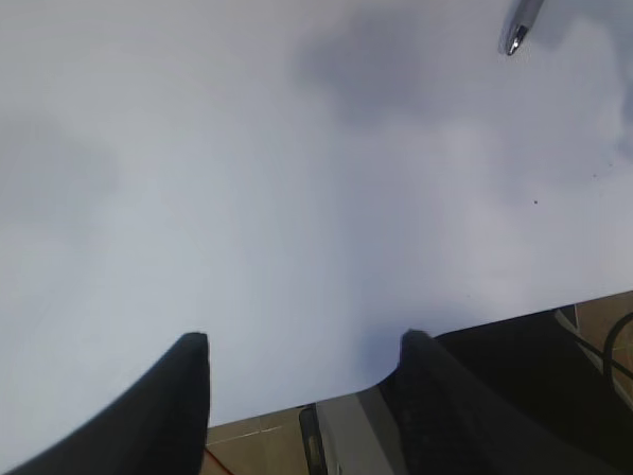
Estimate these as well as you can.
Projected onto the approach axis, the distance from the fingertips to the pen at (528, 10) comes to 9.2 inches.
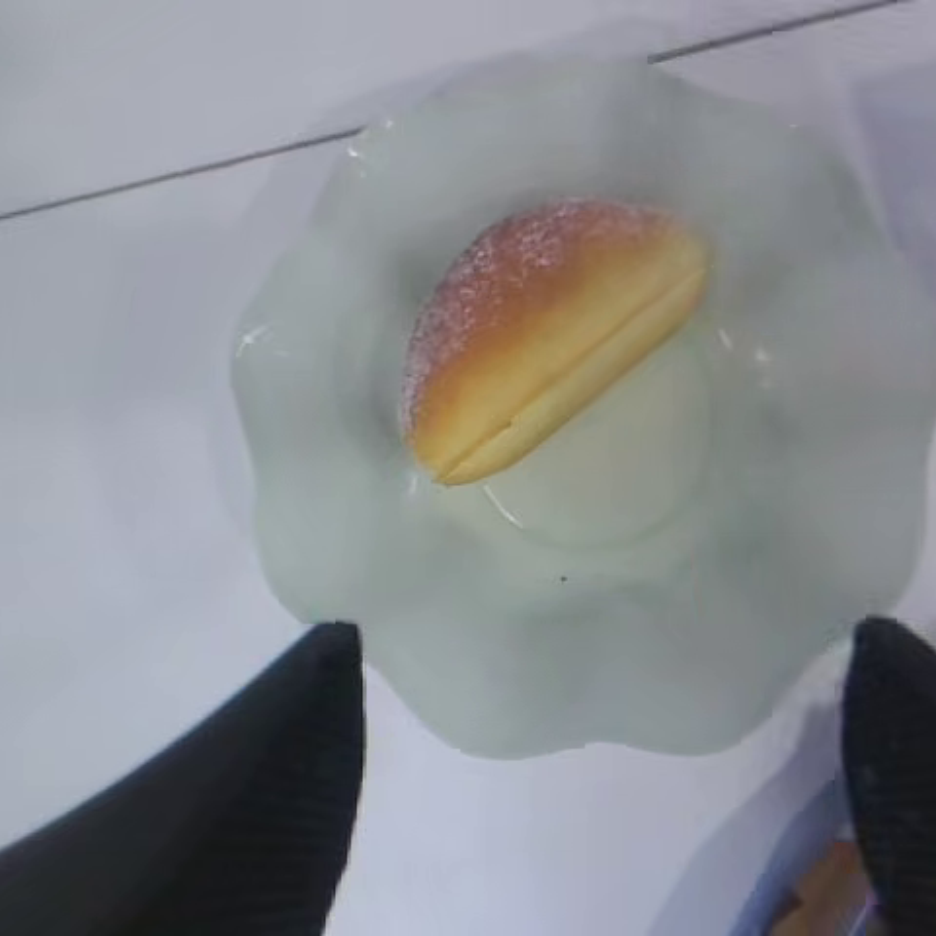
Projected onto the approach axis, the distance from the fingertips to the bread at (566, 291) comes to 7.3 inches.
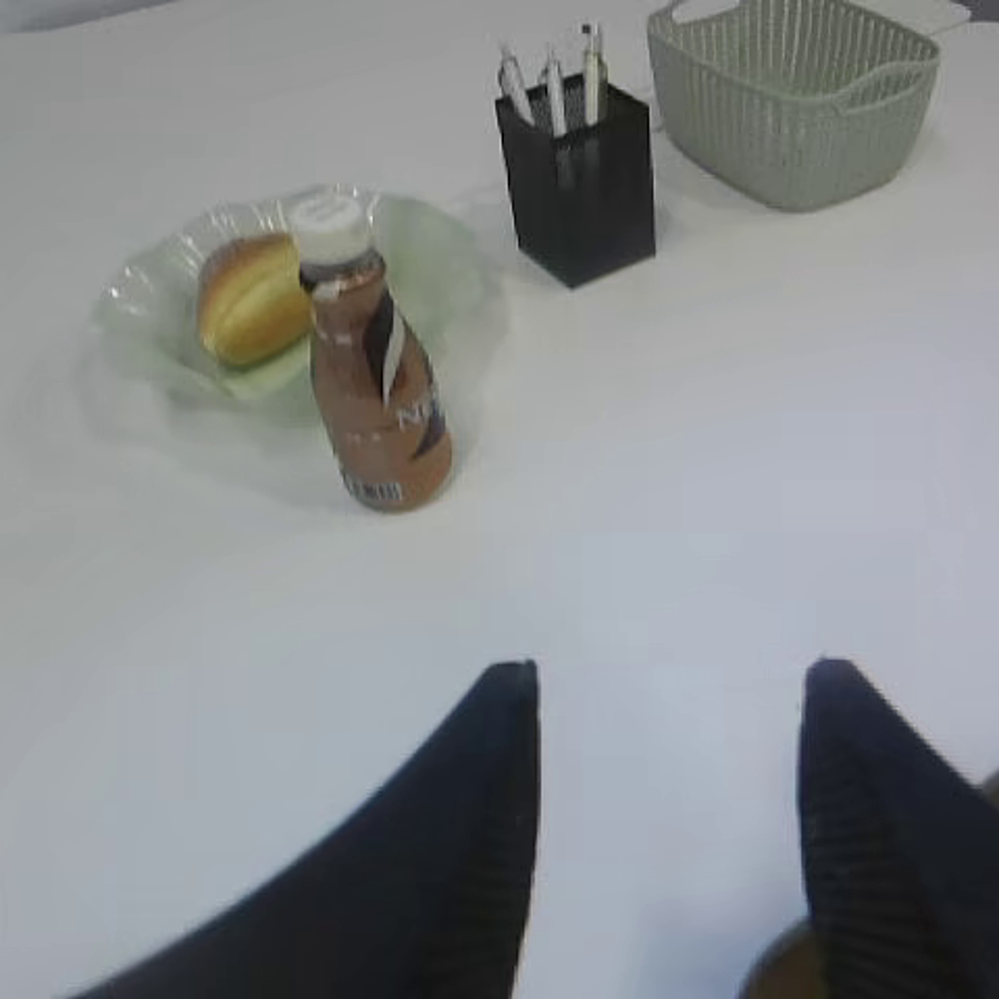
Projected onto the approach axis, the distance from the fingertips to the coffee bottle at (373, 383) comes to 14.1 inches.
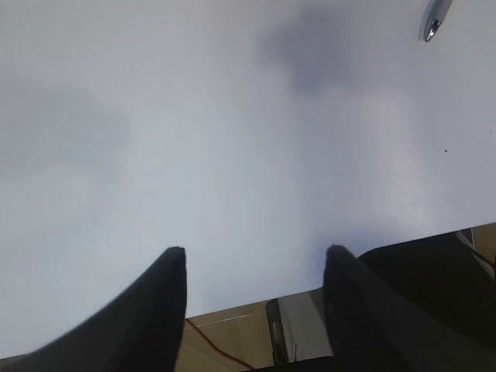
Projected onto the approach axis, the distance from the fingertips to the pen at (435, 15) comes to 9.0 inches.
